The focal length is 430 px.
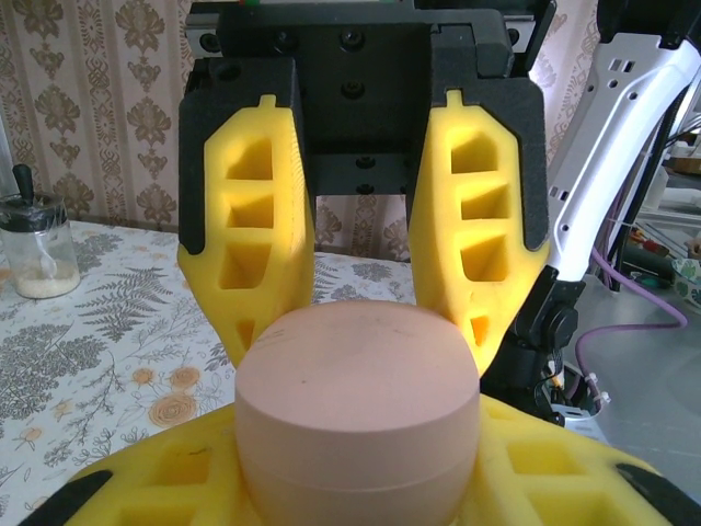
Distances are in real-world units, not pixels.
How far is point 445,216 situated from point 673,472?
0.450m

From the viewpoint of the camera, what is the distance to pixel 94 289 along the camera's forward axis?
1.711 ft

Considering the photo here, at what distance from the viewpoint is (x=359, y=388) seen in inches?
2.40

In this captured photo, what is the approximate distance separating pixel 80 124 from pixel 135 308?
359 millimetres

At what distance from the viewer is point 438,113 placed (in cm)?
9.5

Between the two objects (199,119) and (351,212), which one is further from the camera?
(351,212)

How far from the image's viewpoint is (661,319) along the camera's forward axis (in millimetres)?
631

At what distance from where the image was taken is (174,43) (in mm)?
603

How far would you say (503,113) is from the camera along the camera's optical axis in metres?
0.095

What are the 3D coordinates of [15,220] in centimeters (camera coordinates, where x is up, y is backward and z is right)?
(4.5, -44.6, -35.7)

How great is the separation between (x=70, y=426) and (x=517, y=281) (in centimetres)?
39.6

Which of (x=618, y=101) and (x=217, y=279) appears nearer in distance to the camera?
(x=217, y=279)

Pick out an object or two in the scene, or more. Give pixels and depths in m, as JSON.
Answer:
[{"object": "case", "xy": [356, 384], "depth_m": 0.062}]

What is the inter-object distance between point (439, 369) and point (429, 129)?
2.17 inches

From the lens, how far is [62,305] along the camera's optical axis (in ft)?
1.601

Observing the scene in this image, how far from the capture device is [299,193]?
9.6 centimetres

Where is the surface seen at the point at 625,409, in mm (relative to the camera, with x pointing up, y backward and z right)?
(-157, -454, 292)

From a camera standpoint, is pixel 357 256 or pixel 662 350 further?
pixel 357 256
